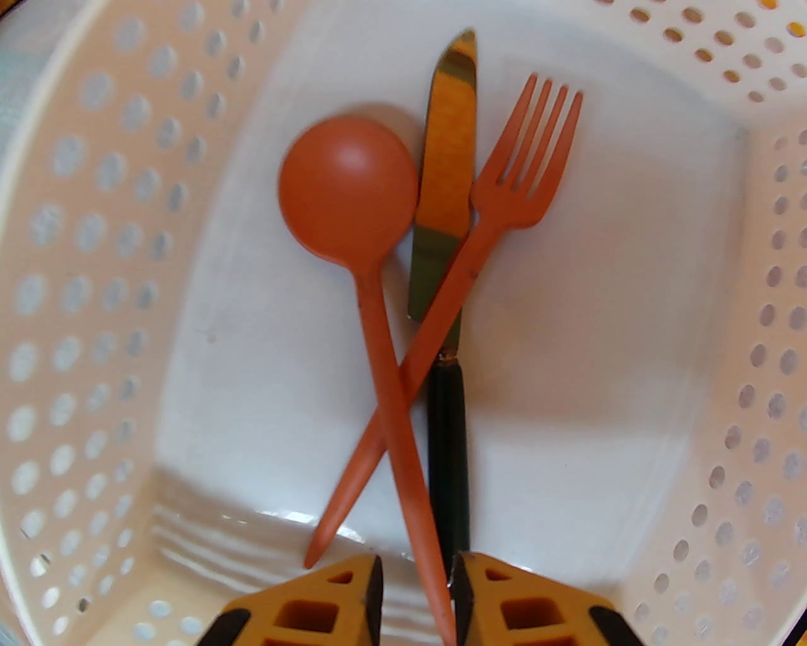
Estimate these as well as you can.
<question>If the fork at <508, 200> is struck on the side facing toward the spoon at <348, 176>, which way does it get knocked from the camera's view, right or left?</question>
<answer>right</answer>
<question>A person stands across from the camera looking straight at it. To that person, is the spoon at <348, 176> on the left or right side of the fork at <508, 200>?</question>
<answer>right</answer>
